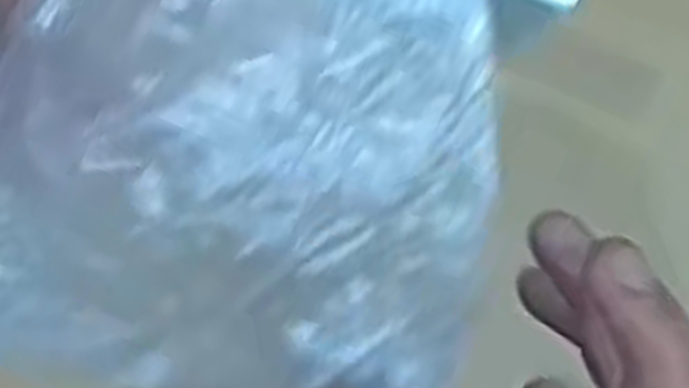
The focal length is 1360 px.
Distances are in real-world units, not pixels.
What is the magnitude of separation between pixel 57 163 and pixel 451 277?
0.254 feet

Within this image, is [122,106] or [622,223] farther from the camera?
[622,223]

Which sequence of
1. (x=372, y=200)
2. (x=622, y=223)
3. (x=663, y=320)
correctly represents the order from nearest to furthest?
1. (x=372, y=200)
2. (x=663, y=320)
3. (x=622, y=223)

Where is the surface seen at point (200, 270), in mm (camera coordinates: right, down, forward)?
(-26, 14, 247)

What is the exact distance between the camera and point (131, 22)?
25.5 cm

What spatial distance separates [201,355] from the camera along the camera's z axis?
251 millimetres

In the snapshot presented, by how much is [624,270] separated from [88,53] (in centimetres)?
11.7

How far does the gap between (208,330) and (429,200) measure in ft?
0.153

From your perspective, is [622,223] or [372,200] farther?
[622,223]

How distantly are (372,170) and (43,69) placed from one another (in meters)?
0.069

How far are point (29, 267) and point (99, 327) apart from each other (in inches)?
0.73

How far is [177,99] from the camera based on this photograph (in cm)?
25.1

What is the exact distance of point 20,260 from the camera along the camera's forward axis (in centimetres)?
26.0

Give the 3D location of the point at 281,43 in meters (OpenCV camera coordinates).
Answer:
(-0.012, -0.028, 0.249)

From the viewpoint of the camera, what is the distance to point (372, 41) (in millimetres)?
248

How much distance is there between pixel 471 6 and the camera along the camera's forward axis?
9.72 inches

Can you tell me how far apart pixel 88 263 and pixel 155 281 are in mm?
14

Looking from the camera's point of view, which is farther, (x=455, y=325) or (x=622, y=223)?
(x=622, y=223)

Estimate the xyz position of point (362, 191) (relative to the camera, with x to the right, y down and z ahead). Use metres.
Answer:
(0.003, -0.001, 0.246)

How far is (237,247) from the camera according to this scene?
0.246 metres

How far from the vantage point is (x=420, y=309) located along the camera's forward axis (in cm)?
24.8

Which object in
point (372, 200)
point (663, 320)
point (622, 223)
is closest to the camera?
point (372, 200)

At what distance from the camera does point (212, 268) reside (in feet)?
0.808
